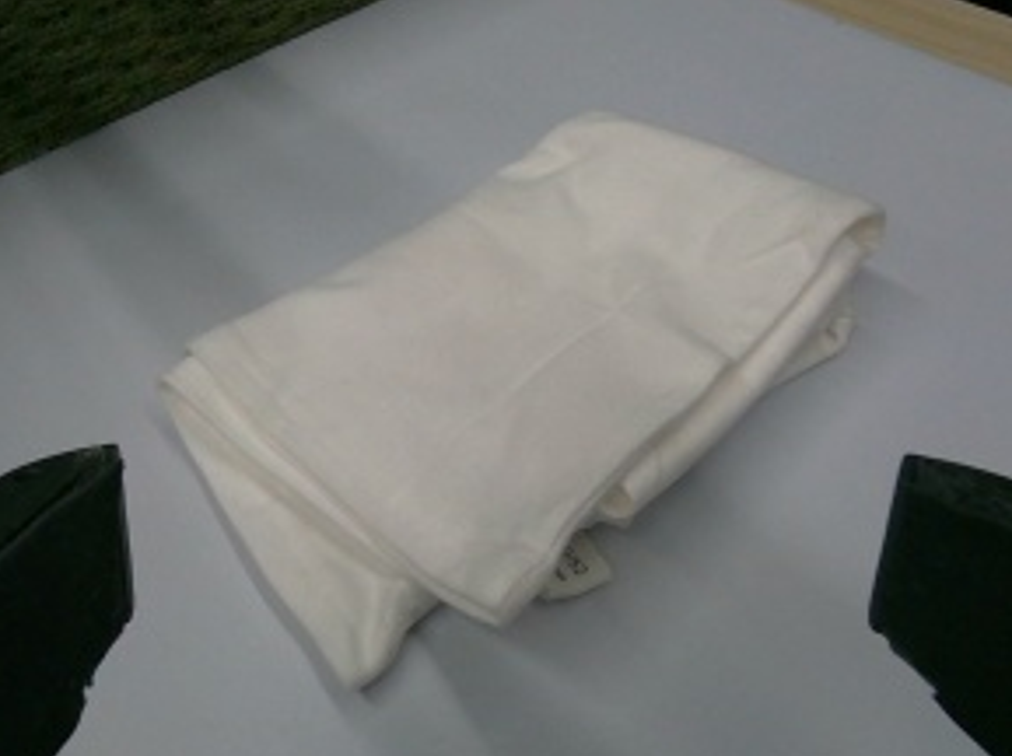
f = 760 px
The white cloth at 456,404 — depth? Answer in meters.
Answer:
about 0.229 m
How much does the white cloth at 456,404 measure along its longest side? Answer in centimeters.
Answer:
about 21.4 cm
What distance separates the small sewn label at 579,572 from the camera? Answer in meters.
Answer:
about 0.217 m
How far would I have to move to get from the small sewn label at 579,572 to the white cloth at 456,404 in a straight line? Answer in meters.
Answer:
about 0.060 m
